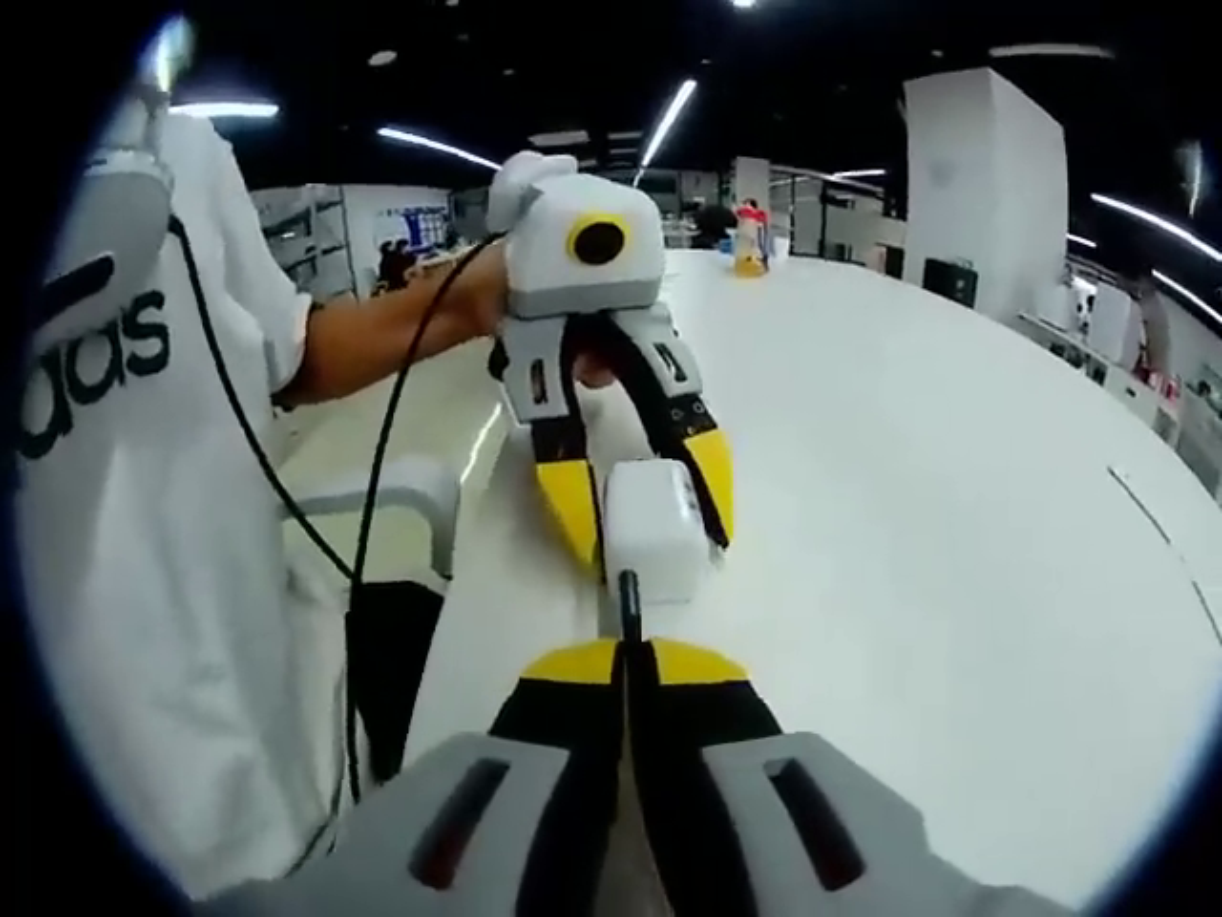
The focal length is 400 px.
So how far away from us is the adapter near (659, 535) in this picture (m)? 0.136 m
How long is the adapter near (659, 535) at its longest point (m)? 0.057 m
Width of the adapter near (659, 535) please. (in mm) 35 mm
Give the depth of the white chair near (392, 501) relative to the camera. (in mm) 352 mm
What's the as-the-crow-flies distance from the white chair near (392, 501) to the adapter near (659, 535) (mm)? 330 mm
